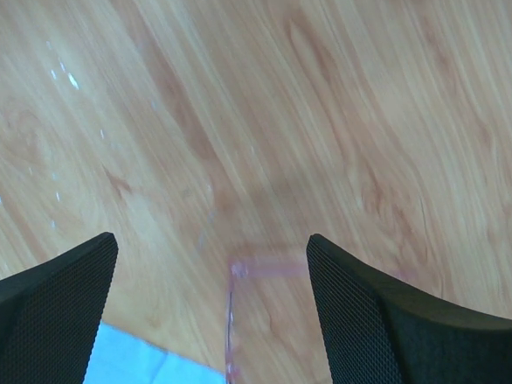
[request] Estimate the left/right move needed to align the gripper with the light blue cloth seen at (x=139, y=374).
[reply] 62 millimeters to the left, more or less.
